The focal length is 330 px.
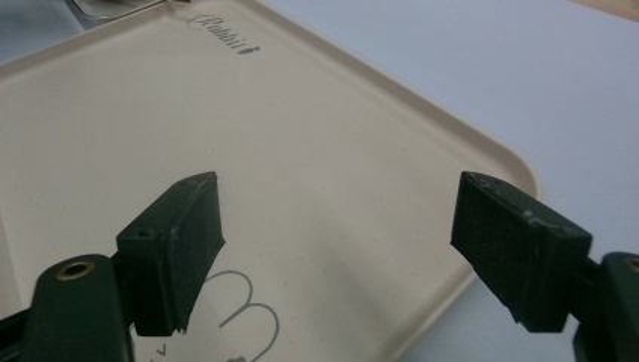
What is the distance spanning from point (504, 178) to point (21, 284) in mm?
273

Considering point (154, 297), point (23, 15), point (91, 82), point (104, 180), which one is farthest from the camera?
point (23, 15)

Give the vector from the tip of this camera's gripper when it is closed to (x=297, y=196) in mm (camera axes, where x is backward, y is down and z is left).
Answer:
(-82, 3, 21)

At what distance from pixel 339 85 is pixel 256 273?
0.517 feet

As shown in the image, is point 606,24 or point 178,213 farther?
point 606,24

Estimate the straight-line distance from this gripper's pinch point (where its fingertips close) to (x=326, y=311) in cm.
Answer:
6.9

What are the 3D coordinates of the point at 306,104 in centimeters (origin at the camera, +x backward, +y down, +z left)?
(-24.4, -5.6, 0.9)

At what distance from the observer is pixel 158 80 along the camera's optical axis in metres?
0.276

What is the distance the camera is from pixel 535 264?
0.069m

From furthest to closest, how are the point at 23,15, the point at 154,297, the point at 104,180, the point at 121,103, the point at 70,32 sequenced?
1. the point at 23,15
2. the point at 70,32
3. the point at 121,103
4. the point at 104,180
5. the point at 154,297

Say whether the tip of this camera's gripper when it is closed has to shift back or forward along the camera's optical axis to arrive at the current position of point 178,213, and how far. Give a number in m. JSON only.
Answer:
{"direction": "back", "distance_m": 0.038}

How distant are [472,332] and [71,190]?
0.805 ft

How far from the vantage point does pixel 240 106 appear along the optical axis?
24.8 centimetres

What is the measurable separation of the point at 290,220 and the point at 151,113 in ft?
0.491

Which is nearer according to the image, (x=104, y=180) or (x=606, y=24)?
(x=104, y=180)

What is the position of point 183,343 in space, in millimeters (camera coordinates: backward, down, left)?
(-149, 74, 62)

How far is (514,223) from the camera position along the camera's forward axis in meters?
0.075

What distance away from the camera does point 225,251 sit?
0.176 metres

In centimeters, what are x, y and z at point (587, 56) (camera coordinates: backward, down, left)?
(-26.3, -10.0, -21.6)

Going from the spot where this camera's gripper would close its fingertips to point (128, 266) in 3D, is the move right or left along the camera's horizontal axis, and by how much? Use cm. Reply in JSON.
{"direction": "left", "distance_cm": 4.8}

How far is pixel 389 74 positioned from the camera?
0.794ft

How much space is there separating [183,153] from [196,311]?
0.110 metres

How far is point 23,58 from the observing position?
0.953ft

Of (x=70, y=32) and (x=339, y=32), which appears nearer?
(x=339, y=32)

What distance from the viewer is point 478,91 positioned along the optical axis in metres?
0.246

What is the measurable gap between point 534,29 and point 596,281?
0.308m

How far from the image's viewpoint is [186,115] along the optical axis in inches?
9.70
